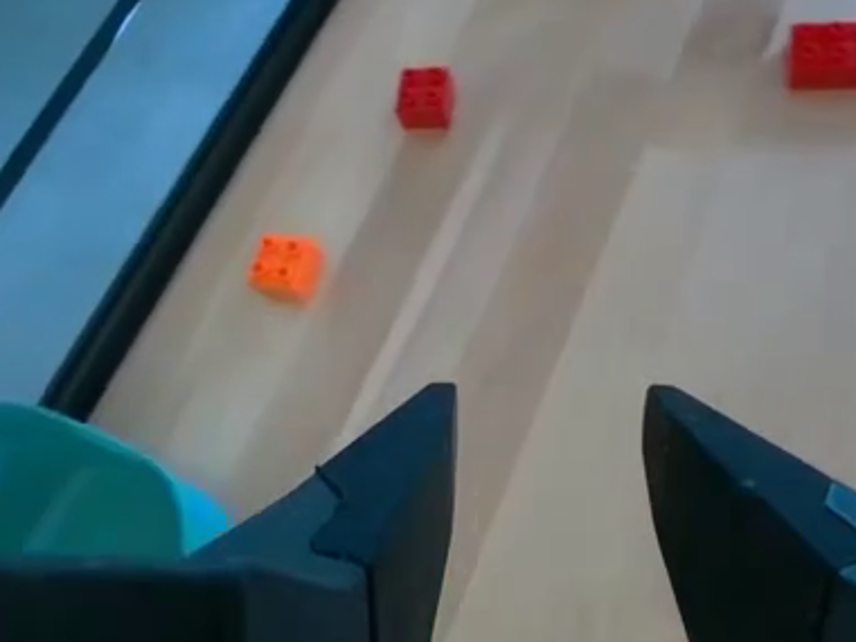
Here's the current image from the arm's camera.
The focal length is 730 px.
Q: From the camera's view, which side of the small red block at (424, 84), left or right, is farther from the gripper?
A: Left
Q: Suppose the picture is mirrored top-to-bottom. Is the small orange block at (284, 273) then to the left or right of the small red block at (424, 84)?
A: Left
